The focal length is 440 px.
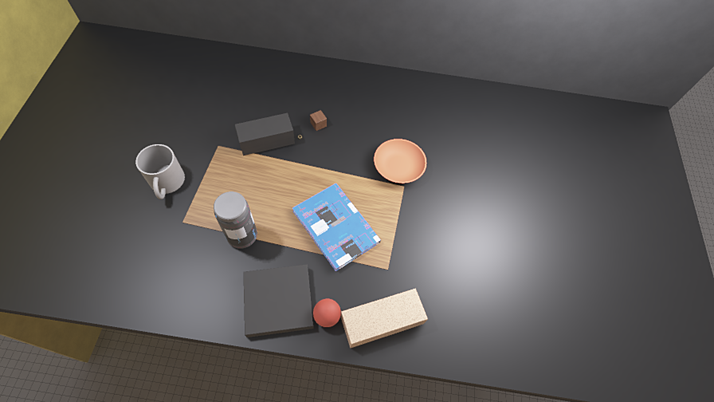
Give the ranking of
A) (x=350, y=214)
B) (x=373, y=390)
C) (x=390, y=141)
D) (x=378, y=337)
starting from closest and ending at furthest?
(x=378, y=337)
(x=350, y=214)
(x=390, y=141)
(x=373, y=390)

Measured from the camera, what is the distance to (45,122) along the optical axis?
1.127m

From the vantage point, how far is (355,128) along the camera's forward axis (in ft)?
3.854

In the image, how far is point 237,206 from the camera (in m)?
0.874

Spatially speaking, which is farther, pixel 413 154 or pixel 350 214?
pixel 413 154

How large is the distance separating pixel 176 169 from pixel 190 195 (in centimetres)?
7.1

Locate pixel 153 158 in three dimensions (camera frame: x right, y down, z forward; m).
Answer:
(-0.484, -0.101, 1.042)

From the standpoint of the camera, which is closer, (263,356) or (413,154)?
(413,154)

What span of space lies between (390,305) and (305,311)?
0.575ft

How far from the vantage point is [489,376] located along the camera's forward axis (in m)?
0.890

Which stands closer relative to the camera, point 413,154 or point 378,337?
point 378,337

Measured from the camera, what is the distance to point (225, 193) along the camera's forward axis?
887 mm

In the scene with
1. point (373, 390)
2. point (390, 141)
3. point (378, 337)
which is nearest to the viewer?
point (378, 337)

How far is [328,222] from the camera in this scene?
3.333 feet

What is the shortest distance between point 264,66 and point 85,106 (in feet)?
1.587

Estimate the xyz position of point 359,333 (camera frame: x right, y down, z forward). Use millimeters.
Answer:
(6, 265, 875)

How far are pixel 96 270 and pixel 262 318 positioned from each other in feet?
1.260

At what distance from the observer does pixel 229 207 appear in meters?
0.872

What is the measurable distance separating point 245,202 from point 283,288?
7.85 inches

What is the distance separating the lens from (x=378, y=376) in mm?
1654

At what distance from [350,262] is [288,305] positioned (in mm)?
167

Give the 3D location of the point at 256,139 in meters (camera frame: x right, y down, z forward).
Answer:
(-0.246, -0.149, 1.072)

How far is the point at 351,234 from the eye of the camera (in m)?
1.006
